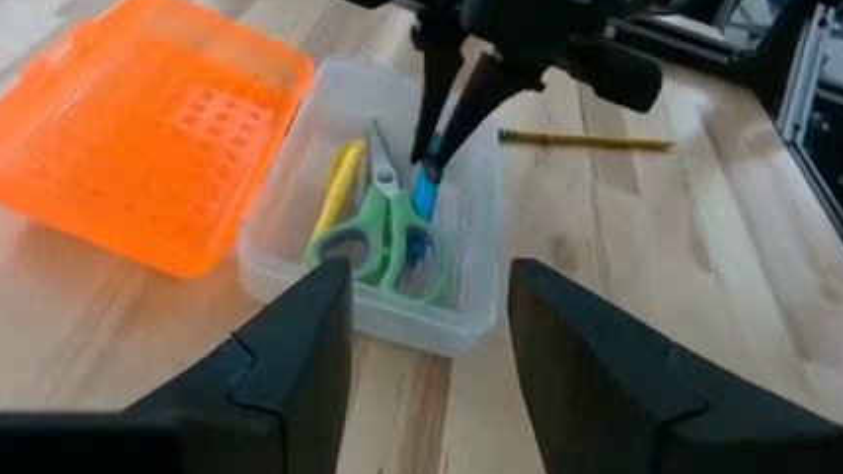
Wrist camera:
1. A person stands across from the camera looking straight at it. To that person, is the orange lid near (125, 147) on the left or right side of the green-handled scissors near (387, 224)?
right
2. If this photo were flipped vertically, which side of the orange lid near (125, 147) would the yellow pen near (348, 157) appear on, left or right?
right
